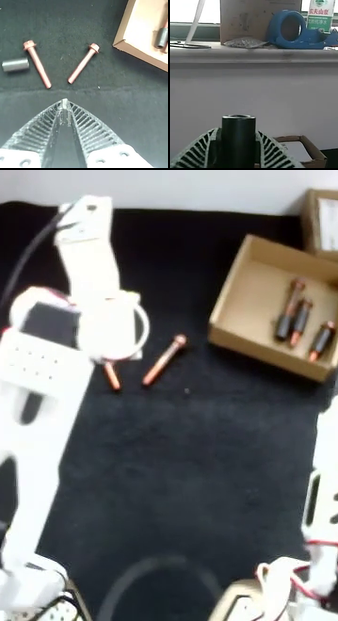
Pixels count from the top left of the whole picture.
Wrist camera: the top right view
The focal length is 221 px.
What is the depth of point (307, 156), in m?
0.48
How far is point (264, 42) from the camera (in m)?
0.48
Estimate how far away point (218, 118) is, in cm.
51.4
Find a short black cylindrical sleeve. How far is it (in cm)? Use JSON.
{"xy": [238, 150], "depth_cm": 12.6}
